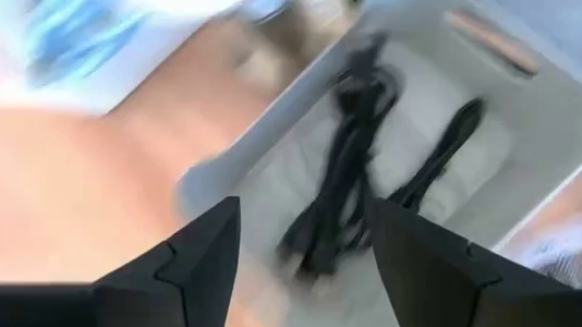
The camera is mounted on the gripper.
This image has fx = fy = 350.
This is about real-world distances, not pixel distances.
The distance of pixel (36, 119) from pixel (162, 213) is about 15.7 cm.
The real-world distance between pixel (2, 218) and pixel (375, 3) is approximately 35.7 cm.
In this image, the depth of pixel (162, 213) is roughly 28.3 cm.
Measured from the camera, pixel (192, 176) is 20.3 cm away.
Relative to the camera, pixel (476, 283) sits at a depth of 6.3 cm.
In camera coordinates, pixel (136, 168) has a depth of 29.1 cm.
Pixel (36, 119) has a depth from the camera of 31.3 cm.
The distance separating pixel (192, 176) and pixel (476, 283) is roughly 16.7 cm.
